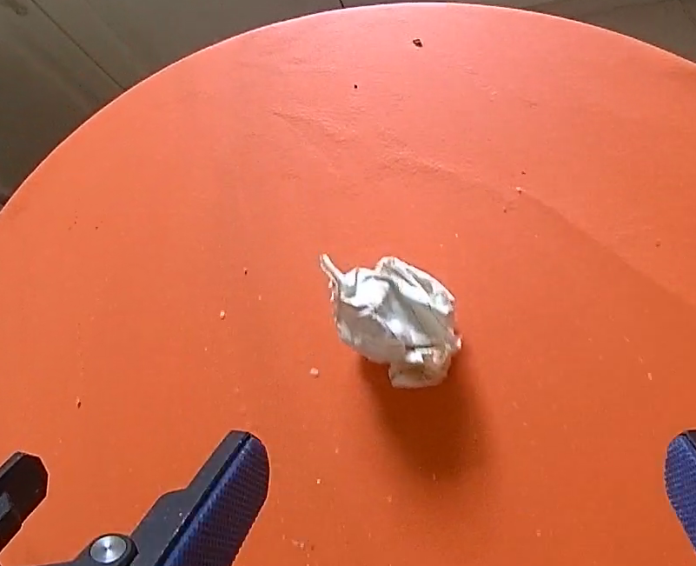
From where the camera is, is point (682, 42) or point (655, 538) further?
point (682, 42)

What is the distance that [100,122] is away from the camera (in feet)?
0.785

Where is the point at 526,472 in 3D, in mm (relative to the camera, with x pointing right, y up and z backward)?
(50, -56, -143)

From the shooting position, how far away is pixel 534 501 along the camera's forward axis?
0.140m

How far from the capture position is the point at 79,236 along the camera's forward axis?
221 mm

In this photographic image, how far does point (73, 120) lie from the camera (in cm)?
91.1

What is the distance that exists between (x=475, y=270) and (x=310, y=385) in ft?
0.210

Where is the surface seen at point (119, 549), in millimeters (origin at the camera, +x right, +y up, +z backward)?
(-41, -44, -77)

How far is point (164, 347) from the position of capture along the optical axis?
0.627 feet

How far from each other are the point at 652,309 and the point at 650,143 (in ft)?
0.192

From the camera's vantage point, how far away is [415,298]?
0.134 meters

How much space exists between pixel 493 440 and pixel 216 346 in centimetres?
9.9

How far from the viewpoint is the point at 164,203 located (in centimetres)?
20.9

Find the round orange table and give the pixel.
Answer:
(649, 203)

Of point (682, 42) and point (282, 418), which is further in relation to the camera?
point (682, 42)

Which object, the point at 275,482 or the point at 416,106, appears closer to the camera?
the point at 275,482

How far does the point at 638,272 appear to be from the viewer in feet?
0.483

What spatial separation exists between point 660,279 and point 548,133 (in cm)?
6.3

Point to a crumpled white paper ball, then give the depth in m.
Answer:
(398, 317), 0.136 m
